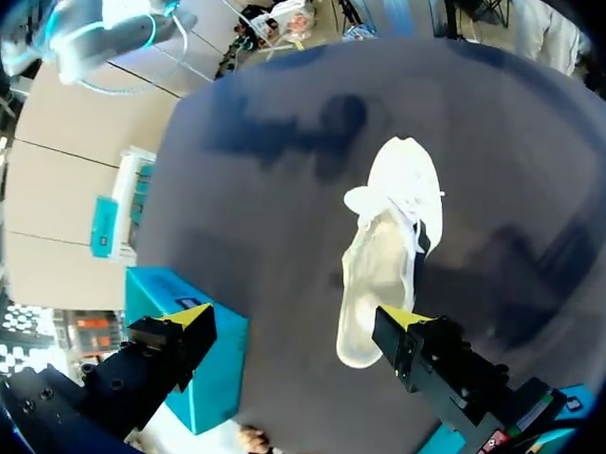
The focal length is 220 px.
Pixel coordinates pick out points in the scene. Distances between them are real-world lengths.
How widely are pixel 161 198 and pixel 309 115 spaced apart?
56.8 cm

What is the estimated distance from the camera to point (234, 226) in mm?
448

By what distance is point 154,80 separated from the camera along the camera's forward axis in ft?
4.290

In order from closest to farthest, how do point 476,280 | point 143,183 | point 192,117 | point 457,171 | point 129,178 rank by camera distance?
point 476,280 → point 457,171 → point 192,117 → point 129,178 → point 143,183

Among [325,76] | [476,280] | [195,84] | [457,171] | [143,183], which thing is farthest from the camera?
[195,84]

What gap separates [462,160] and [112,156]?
2.151 meters

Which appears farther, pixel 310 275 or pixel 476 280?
pixel 310 275

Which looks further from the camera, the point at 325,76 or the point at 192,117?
the point at 192,117

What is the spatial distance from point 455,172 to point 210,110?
0.649 meters

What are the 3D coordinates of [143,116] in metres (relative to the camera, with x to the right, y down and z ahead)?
(-1.369, -0.958, 1.376)

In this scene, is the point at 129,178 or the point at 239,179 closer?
the point at 239,179

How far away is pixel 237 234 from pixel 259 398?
365mm

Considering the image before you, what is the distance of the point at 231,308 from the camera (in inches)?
16.78

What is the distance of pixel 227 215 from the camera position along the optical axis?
0.463 m

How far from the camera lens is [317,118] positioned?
0.384 meters

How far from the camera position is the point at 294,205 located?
0.384 m

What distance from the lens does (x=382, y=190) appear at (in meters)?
0.239

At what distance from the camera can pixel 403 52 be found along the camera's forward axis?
309mm

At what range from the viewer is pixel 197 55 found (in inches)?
63.33

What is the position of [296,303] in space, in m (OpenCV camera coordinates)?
(-0.011, 0.128, 0.359)

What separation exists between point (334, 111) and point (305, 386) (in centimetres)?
50.3

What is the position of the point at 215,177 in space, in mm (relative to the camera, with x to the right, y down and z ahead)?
(-213, -122, 503)

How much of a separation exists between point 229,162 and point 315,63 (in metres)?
0.308
